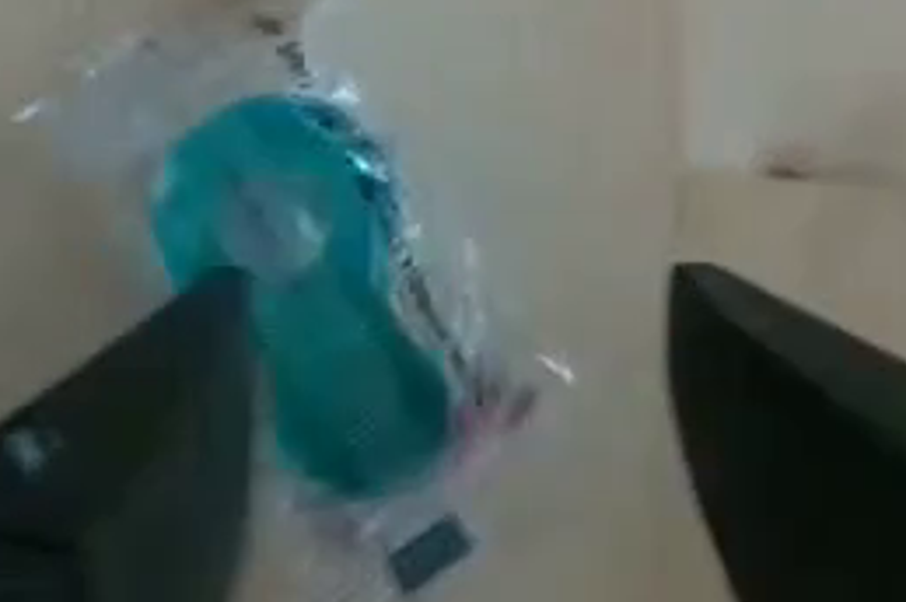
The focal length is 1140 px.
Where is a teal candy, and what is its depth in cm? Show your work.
Location: (274, 190)
Opposite edges: (212, 116), (433, 465)
Size in pixels = √((433 − 212)² + (465 − 116)²) = 413 px
Physical size ≈ 4.3 cm
Distance = focal length × physical size / size in pixels = 1140 × 4.3 / 413 = 11.9 cm
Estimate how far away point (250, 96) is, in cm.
13.2
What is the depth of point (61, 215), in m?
0.127
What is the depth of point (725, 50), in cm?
13.8
